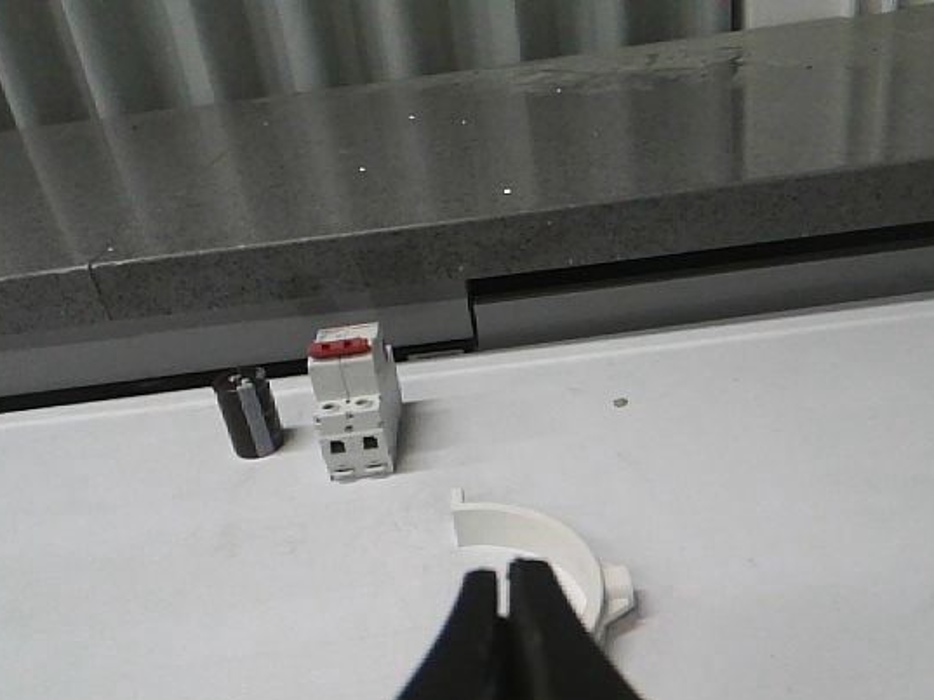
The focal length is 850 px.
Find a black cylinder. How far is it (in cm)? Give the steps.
Pixel: (246, 399)
Edge pixels: (235, 370), (265, 456)
Size in pixels = sqrt((265 - 235)^2 + (456 - 370)^2) = 91 px
True size ≈ 5.1 cm
Depth = focal length * true size / size in pixels = 850 * 5.1 / 91 = 47.6 cm
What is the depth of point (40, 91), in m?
1.07
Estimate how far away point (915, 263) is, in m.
0.56
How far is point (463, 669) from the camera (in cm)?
8.6
